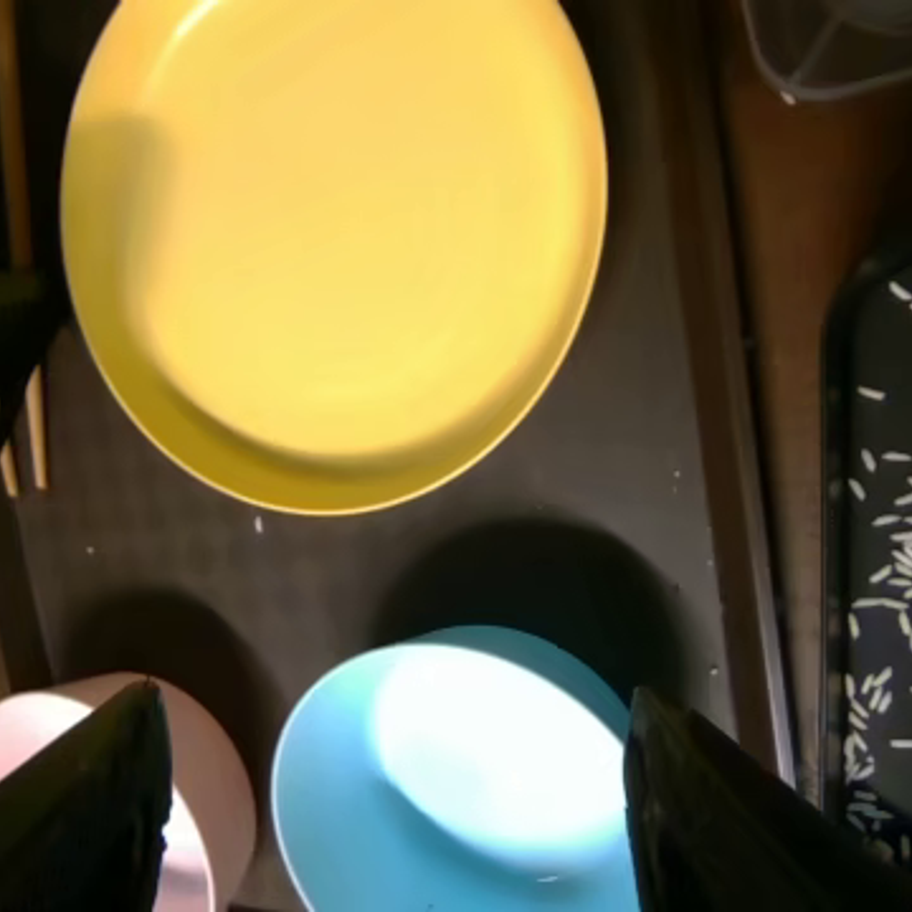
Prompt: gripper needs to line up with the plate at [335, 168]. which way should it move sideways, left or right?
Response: left

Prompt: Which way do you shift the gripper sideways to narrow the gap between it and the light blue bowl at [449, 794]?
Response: right

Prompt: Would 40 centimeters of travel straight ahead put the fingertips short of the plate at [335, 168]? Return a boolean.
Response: false

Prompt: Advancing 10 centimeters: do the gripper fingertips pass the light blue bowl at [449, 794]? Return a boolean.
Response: false

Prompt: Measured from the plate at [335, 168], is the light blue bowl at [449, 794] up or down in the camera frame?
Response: down

